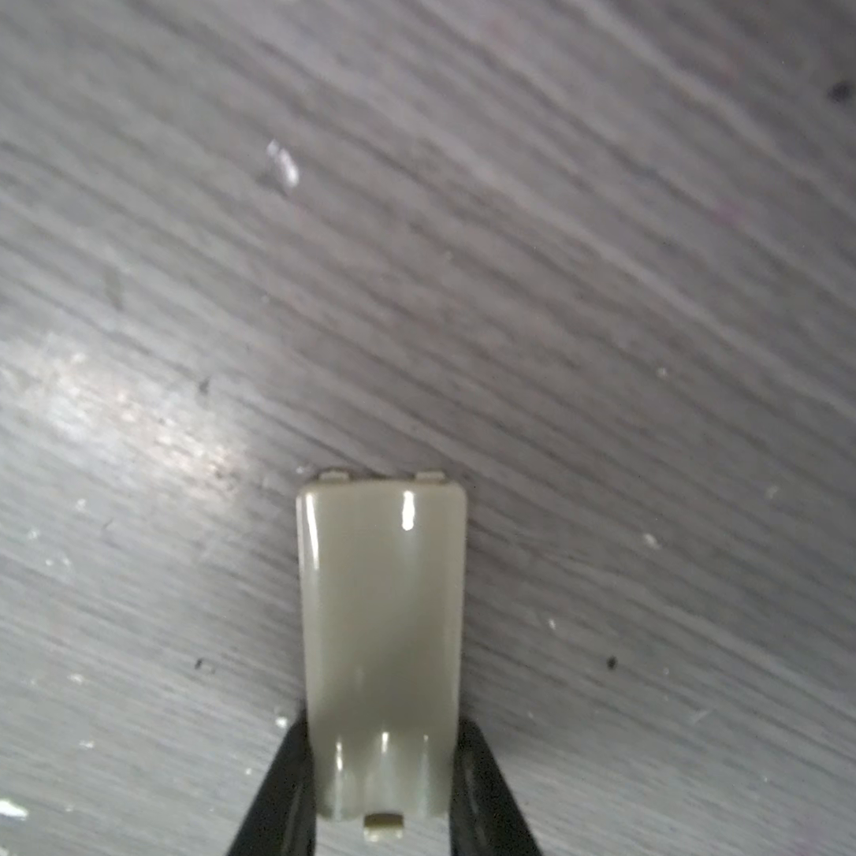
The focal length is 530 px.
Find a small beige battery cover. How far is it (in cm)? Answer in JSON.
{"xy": [377, 529], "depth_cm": 7.5}
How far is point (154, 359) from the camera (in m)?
0.070
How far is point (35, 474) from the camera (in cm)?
7.7
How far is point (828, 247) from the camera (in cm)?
6.3
